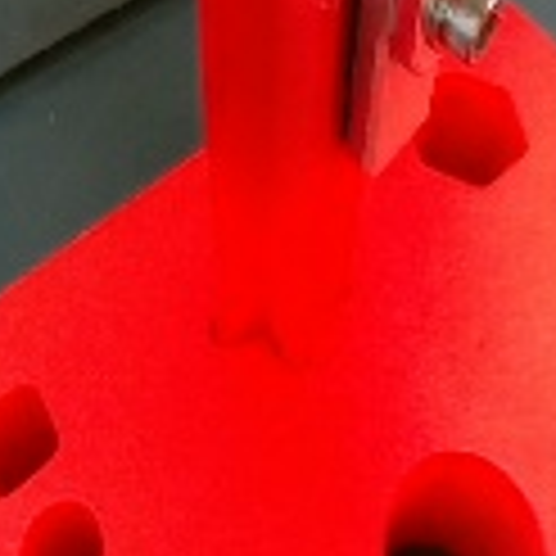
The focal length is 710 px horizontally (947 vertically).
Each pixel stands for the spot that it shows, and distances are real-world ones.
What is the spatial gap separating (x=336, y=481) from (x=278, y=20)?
0.083 metres

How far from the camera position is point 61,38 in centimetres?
28.3

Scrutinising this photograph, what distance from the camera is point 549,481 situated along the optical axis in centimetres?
16.4

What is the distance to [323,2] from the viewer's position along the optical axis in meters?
0.108

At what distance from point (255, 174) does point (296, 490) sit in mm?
58

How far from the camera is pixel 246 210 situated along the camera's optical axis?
145 millimetres

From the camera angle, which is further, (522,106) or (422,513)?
(522,106)

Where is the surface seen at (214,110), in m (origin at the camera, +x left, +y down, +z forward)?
(0.012, -0.023, 0.129)

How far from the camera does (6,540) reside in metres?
0.159

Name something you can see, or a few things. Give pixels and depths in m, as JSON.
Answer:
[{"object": "red block", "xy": [264, 472], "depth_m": 0.165}]

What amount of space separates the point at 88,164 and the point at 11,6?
0.190 feet

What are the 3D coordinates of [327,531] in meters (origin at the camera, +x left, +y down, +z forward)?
(-0.011, 0.042, 0.159)

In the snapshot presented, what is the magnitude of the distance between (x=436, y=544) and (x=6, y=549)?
111 mm

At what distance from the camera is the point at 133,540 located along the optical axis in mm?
158

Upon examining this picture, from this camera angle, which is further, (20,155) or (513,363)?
(20,155)

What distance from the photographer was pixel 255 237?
15.0 cm

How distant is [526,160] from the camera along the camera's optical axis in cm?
20.4

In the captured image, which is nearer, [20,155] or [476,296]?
[476,296]
